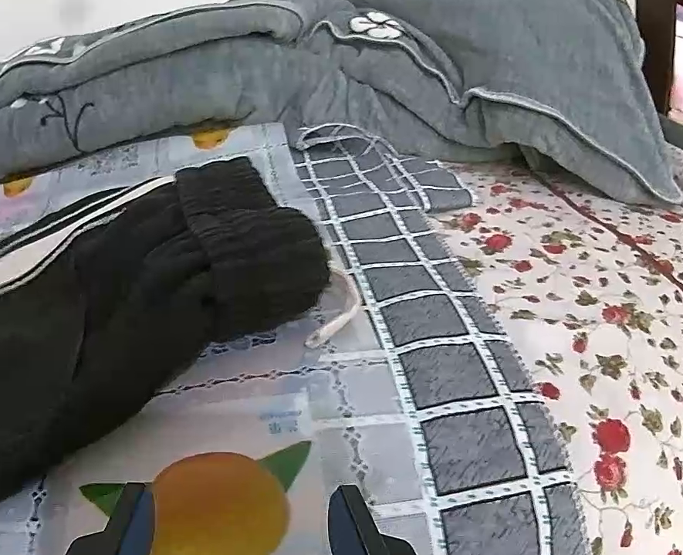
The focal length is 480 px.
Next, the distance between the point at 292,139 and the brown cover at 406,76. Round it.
This image doesn't seem to have a brown cover in it.
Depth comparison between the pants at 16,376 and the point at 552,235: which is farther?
The point at 552,235
